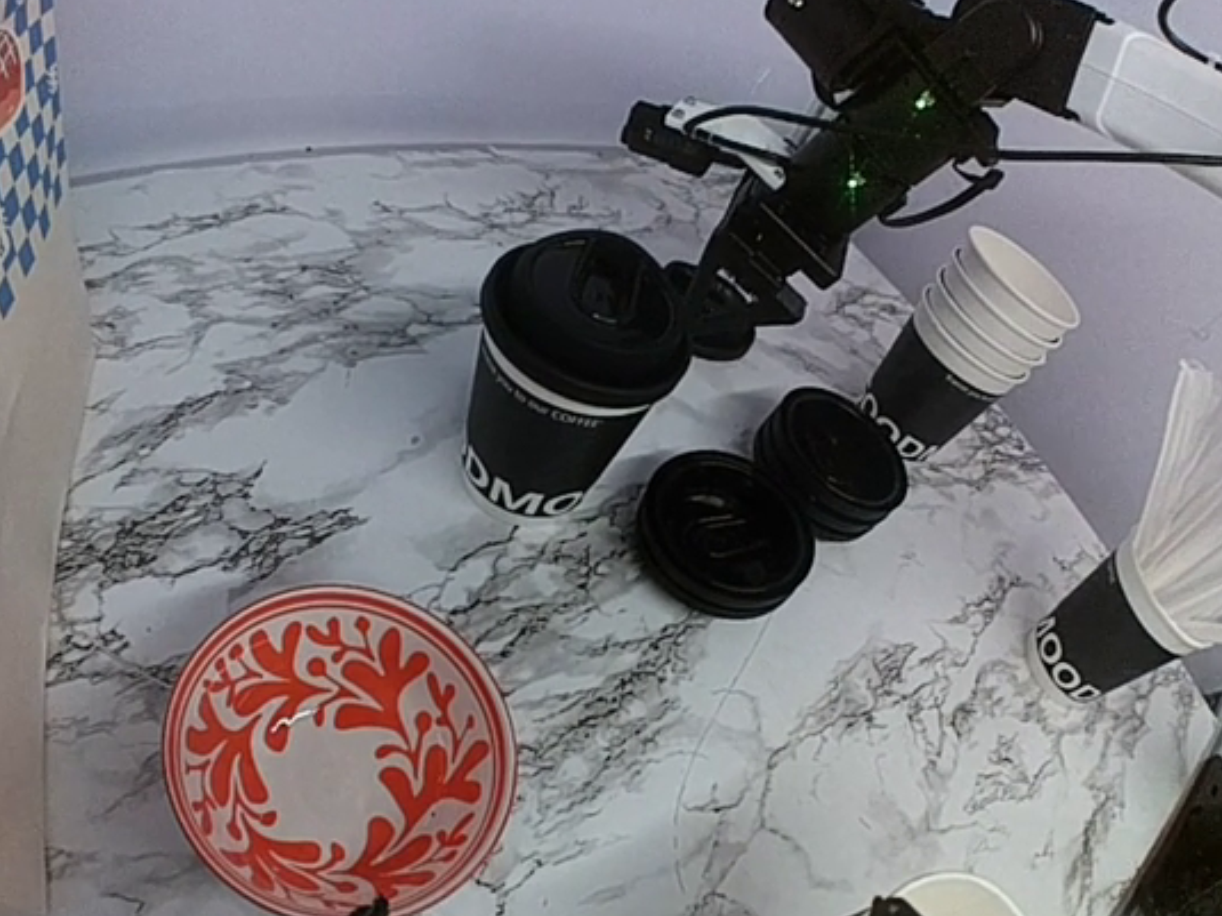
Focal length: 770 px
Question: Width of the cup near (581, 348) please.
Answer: Around 8 centimeters.

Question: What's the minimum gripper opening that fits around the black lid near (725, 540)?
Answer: Around 9 centimeters.

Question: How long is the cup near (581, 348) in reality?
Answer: Around 13 centimeters.

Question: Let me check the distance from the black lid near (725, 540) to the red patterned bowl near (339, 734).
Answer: Around 21 centimeters.

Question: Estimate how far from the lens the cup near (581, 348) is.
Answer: Around 28 centimeters.

